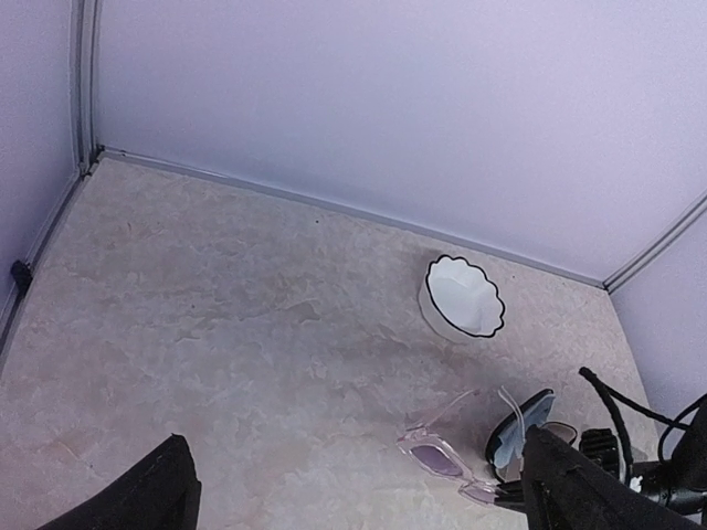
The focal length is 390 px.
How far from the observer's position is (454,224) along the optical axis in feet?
2.294

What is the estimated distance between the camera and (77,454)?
0.888ft

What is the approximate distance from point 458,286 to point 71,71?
657 mm

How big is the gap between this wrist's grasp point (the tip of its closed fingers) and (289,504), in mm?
305

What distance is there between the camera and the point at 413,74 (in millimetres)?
469

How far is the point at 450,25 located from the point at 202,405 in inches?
20.52

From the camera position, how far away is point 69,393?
0.300 meters

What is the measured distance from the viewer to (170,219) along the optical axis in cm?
47.5

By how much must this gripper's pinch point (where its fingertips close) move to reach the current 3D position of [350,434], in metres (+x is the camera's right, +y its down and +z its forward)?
(-0.006, 0.135, 0.308)

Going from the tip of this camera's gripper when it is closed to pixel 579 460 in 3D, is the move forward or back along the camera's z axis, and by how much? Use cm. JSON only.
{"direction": "back", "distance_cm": 2.4}

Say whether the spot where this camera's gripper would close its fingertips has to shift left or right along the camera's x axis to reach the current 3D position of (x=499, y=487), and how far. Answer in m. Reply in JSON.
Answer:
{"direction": "right", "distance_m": 0.124}

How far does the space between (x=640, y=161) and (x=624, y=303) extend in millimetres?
441

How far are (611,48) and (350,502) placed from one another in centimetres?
67.8

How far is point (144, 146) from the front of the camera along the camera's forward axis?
0.521 metres

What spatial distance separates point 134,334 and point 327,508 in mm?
272

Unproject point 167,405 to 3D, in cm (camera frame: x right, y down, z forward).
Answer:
(-18.6, 13.9, 34.1)

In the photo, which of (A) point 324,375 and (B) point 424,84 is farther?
(B) point 424,84

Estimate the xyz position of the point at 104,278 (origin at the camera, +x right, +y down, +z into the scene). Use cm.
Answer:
(-28.9, 1.5, 38.7)

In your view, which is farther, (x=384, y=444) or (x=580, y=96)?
(x=580, y=96)

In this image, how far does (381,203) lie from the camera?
2.137 ft

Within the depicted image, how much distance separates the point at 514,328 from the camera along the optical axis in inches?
24.27

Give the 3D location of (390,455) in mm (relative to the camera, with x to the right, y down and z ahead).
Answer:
(40, 214, 403)

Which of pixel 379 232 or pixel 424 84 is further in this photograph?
pixel 379 232

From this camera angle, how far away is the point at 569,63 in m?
0.446

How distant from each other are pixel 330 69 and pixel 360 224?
24.7 cm

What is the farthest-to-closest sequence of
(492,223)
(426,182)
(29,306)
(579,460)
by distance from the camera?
(492,223), (426,182), (29,306), (579,460)

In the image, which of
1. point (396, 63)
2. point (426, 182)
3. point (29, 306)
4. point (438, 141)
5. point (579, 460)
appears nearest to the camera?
point (579, 460)
